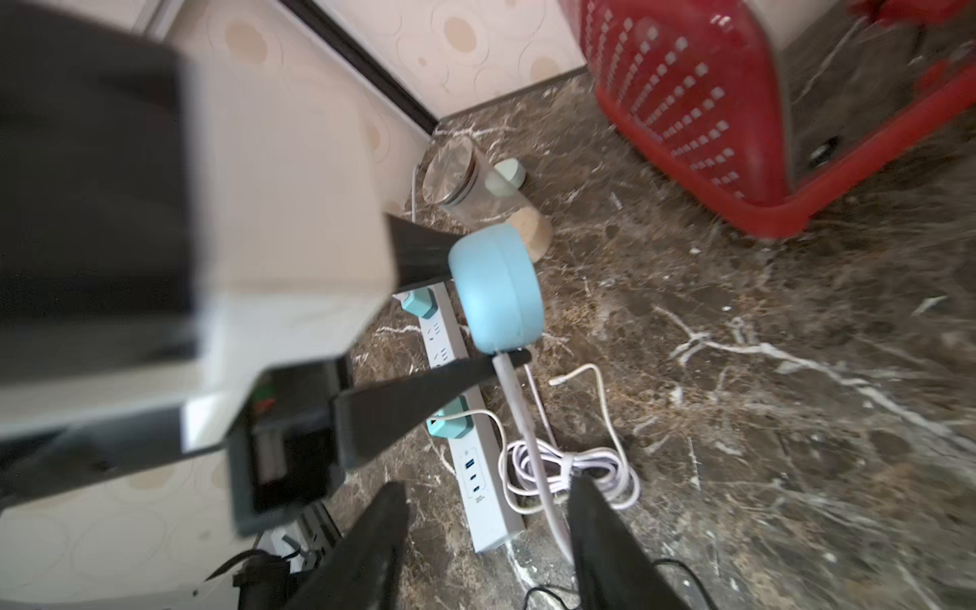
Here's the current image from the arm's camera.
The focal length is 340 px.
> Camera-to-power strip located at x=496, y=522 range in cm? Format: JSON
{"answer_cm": 31.8}
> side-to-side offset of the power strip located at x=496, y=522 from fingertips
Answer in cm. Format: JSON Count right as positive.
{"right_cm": 0.8}
